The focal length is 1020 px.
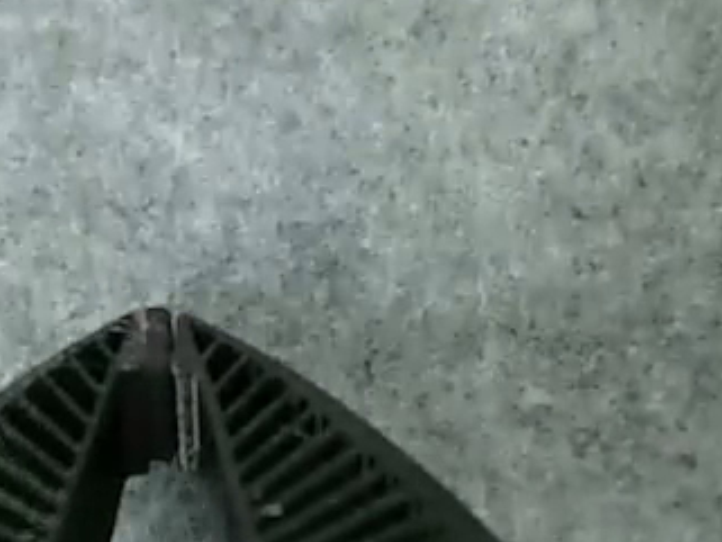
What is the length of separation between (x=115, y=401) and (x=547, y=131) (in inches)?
2.57

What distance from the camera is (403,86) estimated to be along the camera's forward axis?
5.32 inches

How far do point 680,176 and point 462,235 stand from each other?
28 millimetres

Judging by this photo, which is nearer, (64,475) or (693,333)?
(64,475)

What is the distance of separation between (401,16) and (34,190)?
0.178ft

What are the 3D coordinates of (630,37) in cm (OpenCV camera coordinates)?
(3.4, -3.0, 13.6)

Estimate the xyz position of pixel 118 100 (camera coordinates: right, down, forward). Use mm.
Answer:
(-32, -23, 133)

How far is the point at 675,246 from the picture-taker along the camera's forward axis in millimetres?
138

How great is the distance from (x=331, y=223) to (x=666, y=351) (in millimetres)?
45

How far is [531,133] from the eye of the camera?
0.447 feet

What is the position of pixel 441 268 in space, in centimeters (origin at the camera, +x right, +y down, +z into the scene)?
(1.0, 0.0, 13.7)

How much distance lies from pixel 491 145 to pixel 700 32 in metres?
0.03

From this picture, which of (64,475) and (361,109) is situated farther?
(361,109)

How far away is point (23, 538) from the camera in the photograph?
8.8cm

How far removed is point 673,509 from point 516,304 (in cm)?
3.2

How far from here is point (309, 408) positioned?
0.11m

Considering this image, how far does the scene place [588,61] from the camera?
136 millimetres

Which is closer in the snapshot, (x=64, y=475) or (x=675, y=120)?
(x=64, y=475)

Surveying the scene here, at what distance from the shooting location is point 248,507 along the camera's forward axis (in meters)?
0.09

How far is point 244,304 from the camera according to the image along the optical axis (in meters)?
0.14

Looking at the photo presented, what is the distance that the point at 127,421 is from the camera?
0.375 ft
